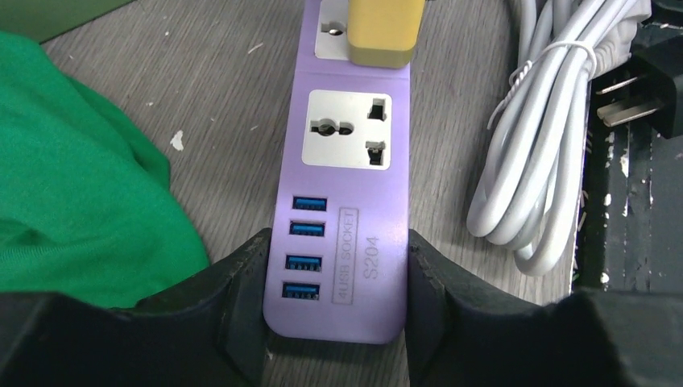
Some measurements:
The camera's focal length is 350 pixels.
(1) Which vertical line of a 3x3 composition grid lies farther from the black plug: left or right?
Solution: left
(2) If you spun the picture half a turn, which of the purple power strip or the black plug would sit higher in the frame?
Solution: the purple power strip
(3) Would the test x > width / 2 evaluate to true for the green shirt at (101, 242)?
Solution: no
(4) If I put my fingers on the left side of the black plug, from the camera's view, are they between the black plug and the purple power strip?
Solution: yes
